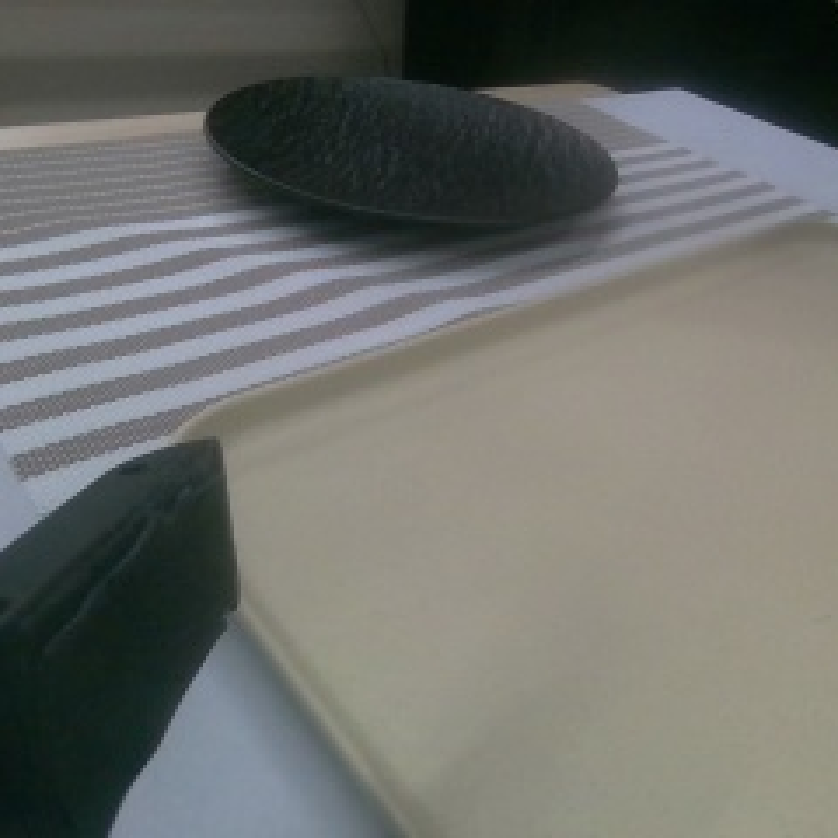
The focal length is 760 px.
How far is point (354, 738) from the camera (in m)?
0.153
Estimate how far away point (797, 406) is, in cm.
28.0
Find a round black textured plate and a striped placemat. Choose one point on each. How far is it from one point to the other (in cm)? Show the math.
Round black textured plate: at (399, 148), depth ≈ 42.0 cm
Striped placemat: at (137, 288), depth ≈ 27.9 cm
Offset across the image ≈ 12.7 cm
Depth offset = 42.0 − 27.9 = 14.1 cm
Total distance = √(offset across the image² + depth offset²) = √(12.7² + 14.1²) = 19.0 cm
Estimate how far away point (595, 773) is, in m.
0.156
